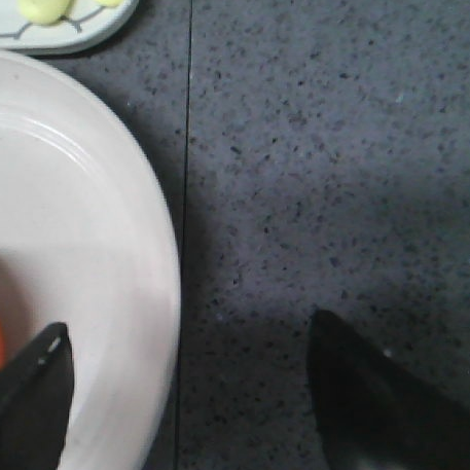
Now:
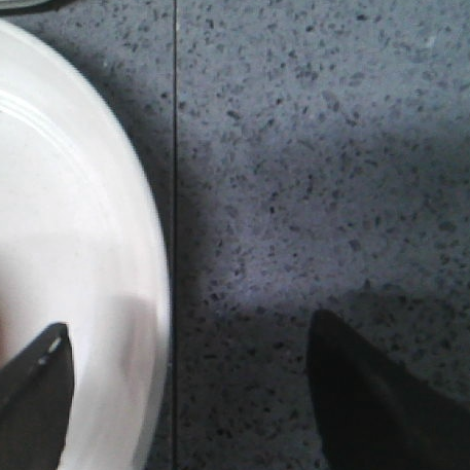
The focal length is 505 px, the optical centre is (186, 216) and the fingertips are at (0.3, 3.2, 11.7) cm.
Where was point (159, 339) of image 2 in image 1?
[169, 336]
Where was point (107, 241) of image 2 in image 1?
[126, 251]
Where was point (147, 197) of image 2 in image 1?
[164, 214]
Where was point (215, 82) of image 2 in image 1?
[221, 123]
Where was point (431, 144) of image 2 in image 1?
[399, 180]
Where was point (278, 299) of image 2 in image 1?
[269, 305]
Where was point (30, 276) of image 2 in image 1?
[57, 278]
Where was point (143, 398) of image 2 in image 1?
[153, 387]
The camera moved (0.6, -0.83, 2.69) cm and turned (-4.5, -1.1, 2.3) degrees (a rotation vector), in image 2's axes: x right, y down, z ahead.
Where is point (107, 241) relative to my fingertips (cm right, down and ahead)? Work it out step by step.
Same point in image 1: (126, 251)
Lens distortion: small
Corrected for the turn = (126, 251) rotated by (4.5, 1.1, -2.3) degrees = (137, 213)
Disparity in x = 137 − 107 = 30 px
Pixels from centre = 137 − 186 = -49 px
Depth = (focal length × move right − pixels from centre × move ahead) / disparity = (505 × 0.6 − (-49) × 2.69) / 30 = (303 − (-131.81)) / 30 = 434.81 / 30 = 14.5 cm
Right of the camera = (x − centre x) × depth / focal length = (107 − 186) × 14.5 / 505 = -2.3 cm
Down from the camera = (y − centre y) × depth / focal length = (241 − 216) × 14.5 / 505 = 0.7 cm
Offset = (right, down, depth) − fingertips = (-2.3, 0.7, 14.5) − (0.3, 3.2, 11.7) = (-2.6, -2.5, 2.8) cm
Is that point where the fingertips would close? no
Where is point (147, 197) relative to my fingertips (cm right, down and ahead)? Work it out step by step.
Same point in image 1: (164, 214)
Lens distortion: small
Corrected for the turn = (164, 214) rotated by (4.5, 1.1, -2.3) degrees = (173, 175)
Disparity in x = 173 − 147 = 26 px
Pixels from centre = 173 − 186 = -13 px
Depth = (focal length × move right − pixels from centre × move ahead) / disparity = (505 × 0.6 − (-13) × 2.69) / 26 = (303 − (-34.97)) / 26 = 337.97 / 26 = 13.0 cm
Right of the camera = (x − centre x) × depth / focal length = (147 − 186) × 13.0 / 505 = -1.0 cm
Down from the camera = (y − centre y) × depth / focal length = (197 − 216) × 13.0 / 505 = -0.5 cm
Offset = (right, down, depth) − fingertips = (-1.0, -0.5, 13.0) − (0.3, 3.2, 11.7) = (-1.3, -3.7, 1.3) cm
Is that point where the fingertips would close? no
